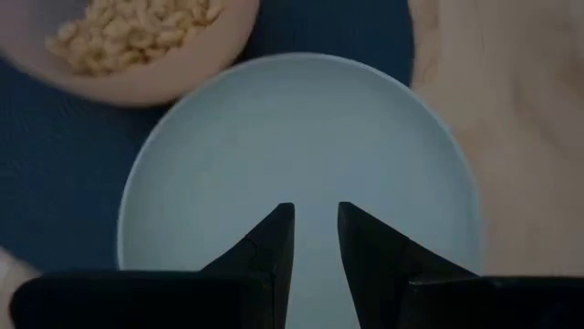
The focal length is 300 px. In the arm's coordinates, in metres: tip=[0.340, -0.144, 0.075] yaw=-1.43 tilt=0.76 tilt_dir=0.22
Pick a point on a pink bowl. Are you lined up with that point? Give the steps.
Pink bowl: at (151, 85)
Where the gripper would land, going straight down: (320, 249)
Offset right in the image: about -0.100 m
Offset up in the image: about 0.091 m
Image right, in the arm's axes = (cos(yaw), sin(yaw)) = (cos(-1.43), sin(-1.43)) = (0.140, -0.990)
Image up, in the arm's axes = (-sin(yaw), cos(yaw)) = (0.990, 0.140)
Move = offset right * image right + offset up * image up = -0.100 * (0.140, -0.990) + 0.091 * (0.990, 0.140) = (0.076, 0.112) m
Target = tip + move = (0.340, -0.144) + (0.076, 0.112) = (0.416, -0.032) m
Distance to move = sqrt(0.076^2 + 0.112^2) = 0.135 m
Lined up (within 0.02 m)? 0.135 >= 0.02, so no
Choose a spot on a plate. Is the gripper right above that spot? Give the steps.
Plate: at (305, 132)
Where the gripper would land, going straight down: (320, 249)
Offset right in the image: about -0.007 m
Offset up in the image: about 0.077 m
Image right, in the arm's axes = (cos(yaw), sin(yaw)) = (cos(-1.43), sin(-1.43)) = (0.140, -0.990)
Image up, in the arm's axes = (-sin(yaw), cos(yaw)) = (0.990, 0.140)
Move = offset right * image right + offset up * image up = -0.007 * (0.140, -0.990) + 0.077 * (0.990, 0.140) = (0.075, 0.018) m
Target = tip + move = (0.340, -0.144) + (0.075, 0.018) = (0.415, -0.126) m
Distance to move = sqrt(0.075^2 + 0.018^2) = 0.077 m
Lined up (within 0.02 m)? 0.077 >= 0.02, so no
